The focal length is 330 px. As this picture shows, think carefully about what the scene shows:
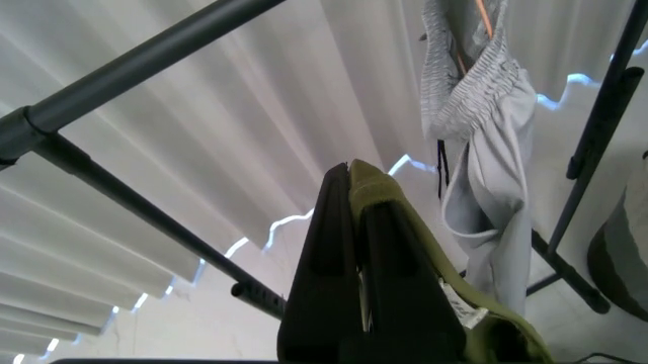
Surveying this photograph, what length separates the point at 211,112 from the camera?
1.03 meters

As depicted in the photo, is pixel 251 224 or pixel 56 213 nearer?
pixel 56 213

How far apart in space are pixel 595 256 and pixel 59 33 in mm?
1539

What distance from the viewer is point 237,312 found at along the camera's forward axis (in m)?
1.38

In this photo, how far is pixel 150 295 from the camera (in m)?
1.53

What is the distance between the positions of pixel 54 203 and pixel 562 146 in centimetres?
183.7

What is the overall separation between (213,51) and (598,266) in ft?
4.16

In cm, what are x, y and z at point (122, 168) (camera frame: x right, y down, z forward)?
(-63.3, -5.0, 103.3)

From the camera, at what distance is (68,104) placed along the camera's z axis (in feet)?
0.87

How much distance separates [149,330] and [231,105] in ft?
3.70

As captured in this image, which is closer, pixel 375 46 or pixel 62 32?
pixel 62 32

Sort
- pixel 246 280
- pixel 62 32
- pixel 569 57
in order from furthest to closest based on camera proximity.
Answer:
pixel 569 57 > pixel 62 32 > pixel 246 280

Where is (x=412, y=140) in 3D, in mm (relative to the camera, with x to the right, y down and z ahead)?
(386, -189, 1412)

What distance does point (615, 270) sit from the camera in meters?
0.88

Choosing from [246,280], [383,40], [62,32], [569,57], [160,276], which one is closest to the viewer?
[246,280]

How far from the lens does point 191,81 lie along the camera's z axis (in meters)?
0.94

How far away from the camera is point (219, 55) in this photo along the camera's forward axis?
0.92 metres

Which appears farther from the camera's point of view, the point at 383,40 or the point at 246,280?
the point at 383,40

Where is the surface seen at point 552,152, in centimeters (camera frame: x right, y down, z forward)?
(90.9, -12.7, 129.5)

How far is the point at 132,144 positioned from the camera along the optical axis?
0.98m

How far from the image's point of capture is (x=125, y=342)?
1485mm

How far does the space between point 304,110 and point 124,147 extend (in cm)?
57.5

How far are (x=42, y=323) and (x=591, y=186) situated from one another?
2244 millimetres
